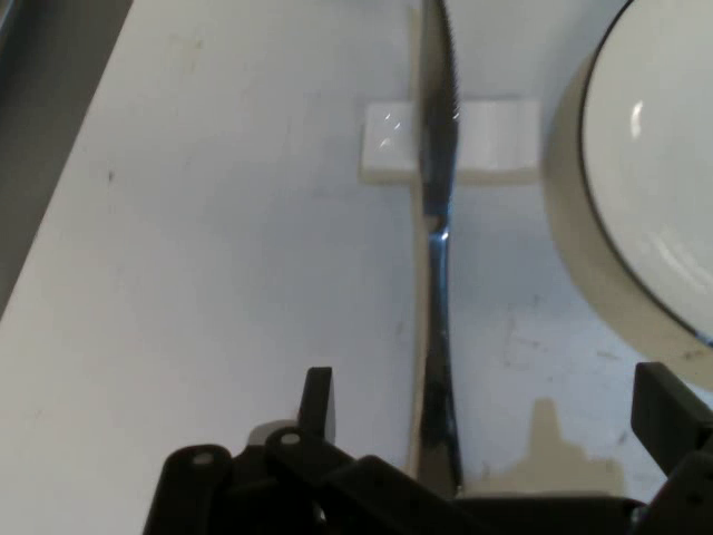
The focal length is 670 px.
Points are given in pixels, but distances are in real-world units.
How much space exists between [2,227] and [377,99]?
193mm

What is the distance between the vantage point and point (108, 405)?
30.1 centimetres

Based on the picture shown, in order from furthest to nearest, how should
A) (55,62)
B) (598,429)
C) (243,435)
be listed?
(55,62)
(243,435)
(598,429)

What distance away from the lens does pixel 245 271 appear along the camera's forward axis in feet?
1.00

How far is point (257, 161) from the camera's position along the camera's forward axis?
31.6 cm

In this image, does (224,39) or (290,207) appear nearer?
(290,207)

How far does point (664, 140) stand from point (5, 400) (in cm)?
30.7

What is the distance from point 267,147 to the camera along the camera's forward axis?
0.32 metres

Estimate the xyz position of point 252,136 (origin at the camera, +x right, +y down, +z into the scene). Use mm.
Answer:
(-50, -62, 320)

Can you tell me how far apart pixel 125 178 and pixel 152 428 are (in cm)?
11.9

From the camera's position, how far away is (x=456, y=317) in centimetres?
28.1

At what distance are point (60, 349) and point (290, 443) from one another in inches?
8.82

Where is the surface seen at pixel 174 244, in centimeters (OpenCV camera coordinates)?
(-8.5, -1.0, 31.4)

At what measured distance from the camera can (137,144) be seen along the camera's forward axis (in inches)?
13.00

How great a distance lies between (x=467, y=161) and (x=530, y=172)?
0.03 m

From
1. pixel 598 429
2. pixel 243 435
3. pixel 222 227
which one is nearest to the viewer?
pixel 598 429

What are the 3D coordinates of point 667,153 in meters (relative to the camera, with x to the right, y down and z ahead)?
(0.124, -0.045, 0.271)

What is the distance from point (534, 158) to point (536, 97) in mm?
36

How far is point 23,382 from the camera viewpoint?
1.022 ft

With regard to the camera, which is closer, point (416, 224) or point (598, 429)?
point (598, 429)

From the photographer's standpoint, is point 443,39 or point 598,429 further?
point 443,39

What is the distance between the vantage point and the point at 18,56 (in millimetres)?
358

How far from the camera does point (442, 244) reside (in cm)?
28.9
